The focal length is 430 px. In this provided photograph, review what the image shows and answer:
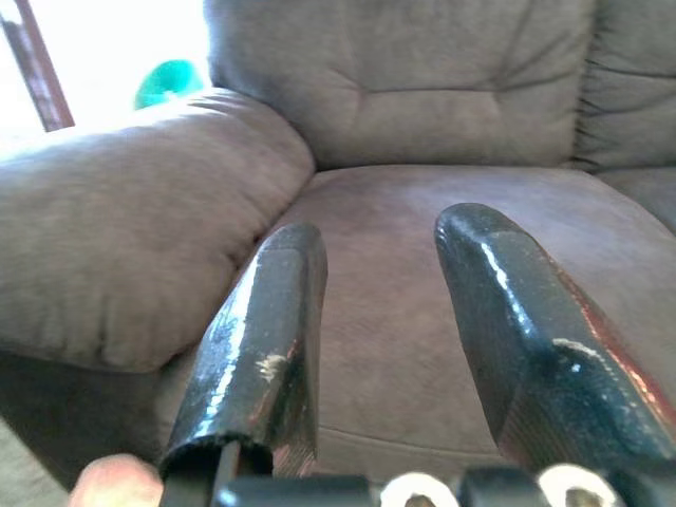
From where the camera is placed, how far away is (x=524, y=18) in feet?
2.13

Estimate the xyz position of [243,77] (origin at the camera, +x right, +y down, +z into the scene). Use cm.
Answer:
(-15.6, -27.9, 71.4)

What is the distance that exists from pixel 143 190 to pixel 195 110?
262mm

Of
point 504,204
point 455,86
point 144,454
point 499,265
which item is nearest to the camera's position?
point 499,265

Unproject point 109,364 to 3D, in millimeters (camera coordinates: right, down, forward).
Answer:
(-165, 90, 306)

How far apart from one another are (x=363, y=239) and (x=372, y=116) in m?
0.32

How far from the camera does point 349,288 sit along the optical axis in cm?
38.5

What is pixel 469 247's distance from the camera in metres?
0.08

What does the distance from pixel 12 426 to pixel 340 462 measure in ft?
1.16

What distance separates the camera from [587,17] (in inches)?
25.53

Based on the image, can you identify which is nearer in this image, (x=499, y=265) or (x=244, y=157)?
(x=499, y=265)

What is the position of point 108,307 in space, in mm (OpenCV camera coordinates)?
(-161, 47, 297)

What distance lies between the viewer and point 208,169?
1.486ft

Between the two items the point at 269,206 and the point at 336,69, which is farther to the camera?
the point at 336,69

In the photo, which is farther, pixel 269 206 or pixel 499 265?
pixel 269 206

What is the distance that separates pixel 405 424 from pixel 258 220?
27.4 centimetres

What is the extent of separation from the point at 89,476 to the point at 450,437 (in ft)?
1.09

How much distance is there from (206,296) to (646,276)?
39.3 cm

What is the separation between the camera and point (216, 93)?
713mm

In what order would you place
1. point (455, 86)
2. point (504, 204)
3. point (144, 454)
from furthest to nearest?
1. point (455, 86)
2. point (504, 204)
3. point (144, 454)

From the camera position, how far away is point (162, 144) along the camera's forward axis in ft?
1.46

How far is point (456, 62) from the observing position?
2.174 feet

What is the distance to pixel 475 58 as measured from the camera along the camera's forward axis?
66.0 cm
